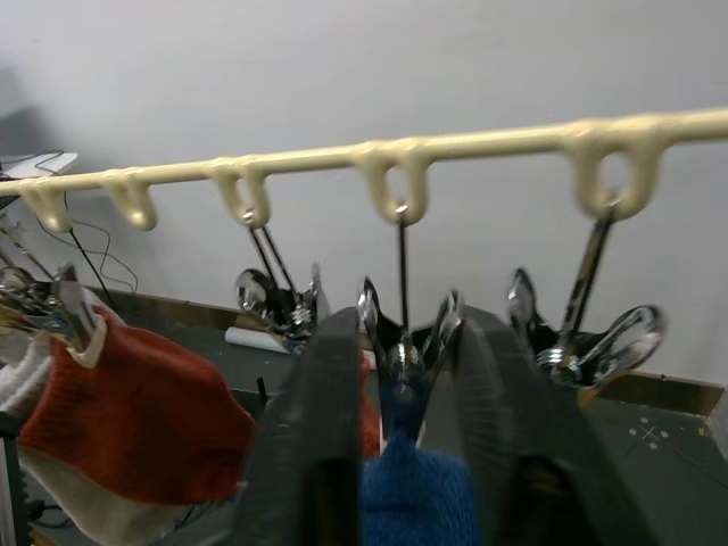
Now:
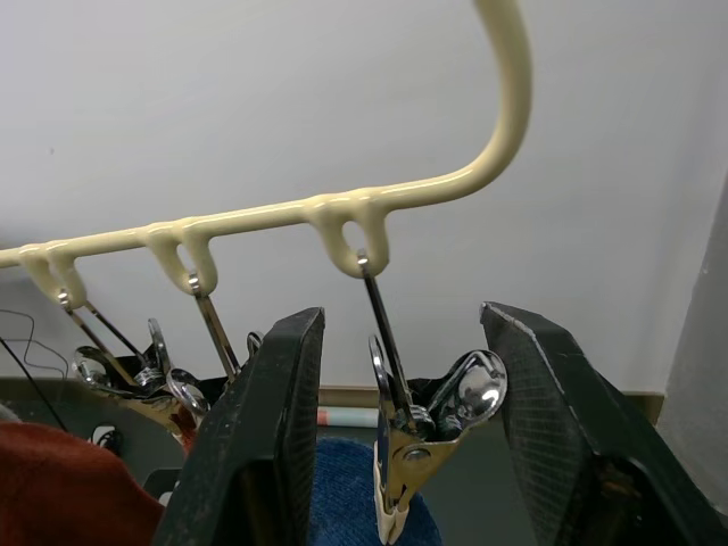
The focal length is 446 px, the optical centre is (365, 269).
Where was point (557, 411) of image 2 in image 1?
on the gripper
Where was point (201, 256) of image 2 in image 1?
moved
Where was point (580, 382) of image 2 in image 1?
on the gripper
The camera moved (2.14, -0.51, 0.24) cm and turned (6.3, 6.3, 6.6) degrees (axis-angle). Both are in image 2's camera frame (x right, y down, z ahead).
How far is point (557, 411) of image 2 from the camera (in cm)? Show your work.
Match in image 1: it moves with the camera, so can't triangulate
Estimated depth ~ 6.7 cm
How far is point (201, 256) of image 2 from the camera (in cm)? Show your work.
Match in image 1: it moved, so can't triangulate
Estimated depth ~ 13.4 cm
